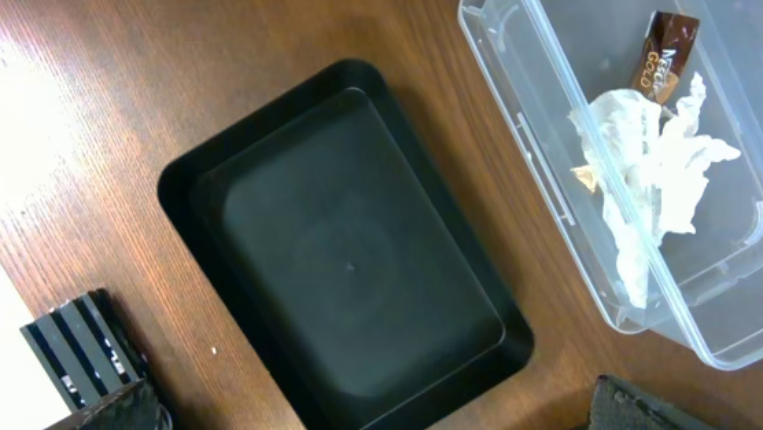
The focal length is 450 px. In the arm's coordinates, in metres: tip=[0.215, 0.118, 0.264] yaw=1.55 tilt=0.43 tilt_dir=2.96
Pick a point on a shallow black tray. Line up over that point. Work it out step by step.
Shallow black tray: pixel (312, 210)
Where the gripper would land: (354, 275)
Error right in the picture ≈ -0.035 m
Error up in the picture ≈ 0.053 m
Picture right, in the arm's axes = (cos(yaw), sin(yaw)) = (cos(1.55), sin(1.55)) = (0.021, 1.000)
Picture up, in the arm's axes = (-sin(yaw), cos(yaw)) = (-1.000, 0.021)
Move = error right × picture right + error up × picture up = -0.035 × (0.021, 1.000) + 0.053 × (-1.000, 0.021) = (-0.054, -0.034) m
Goal = tip + move = (0.215, 0.118) + (-0.054, -0.034) = (0.161, 0.084) m
Distance to move = √((-0.054)² + (-0.034)²) = 0.064 m
Already lined up (within 0.02 m)? 0.064 ≥ 0.02, so no
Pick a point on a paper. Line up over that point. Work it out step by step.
Paper: pixel (662, 161)
Where the gripper would land: (354, 275)
Error right in the picture ≈ 0.234 m
Error up in the picture ≈ 0.092 m
Picture right, in the arm's axes = (cos(yaw), sin(yaw)) = (cos(1.55), sin(1.55)) = (0.021, 1.000)
Picture up, in the arm's axes = (-sin(yaw), cos(yaw)) = (-1.000, 0.021)
Move = error right × picture right + error up × picture up = 0.234 × (0.021, 1.000) + 0.092 × (-1.000, 0.021) = (-0.087, 0.236) m
Goal = tip + move = (0.215, 0.118) + (-0.087, 0.236) = (0.128, 0.354) m
Distance to move = √((-0.087)² + 0.236²) = 0.252 m
Already lined up (within 0.02 m)? 0.252 ≥ 0.02, so no
